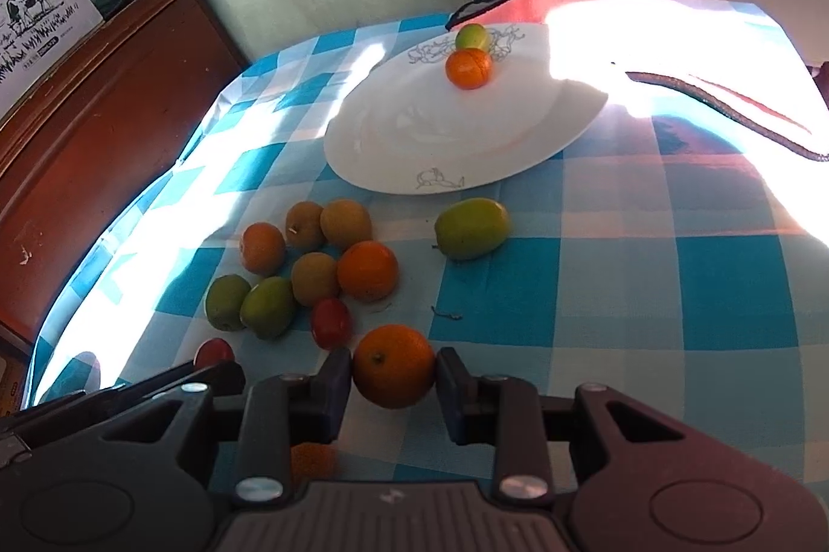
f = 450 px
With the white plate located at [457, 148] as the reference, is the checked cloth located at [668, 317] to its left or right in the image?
right

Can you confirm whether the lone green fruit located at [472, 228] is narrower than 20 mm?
No.

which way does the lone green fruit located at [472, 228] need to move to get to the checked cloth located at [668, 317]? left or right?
right

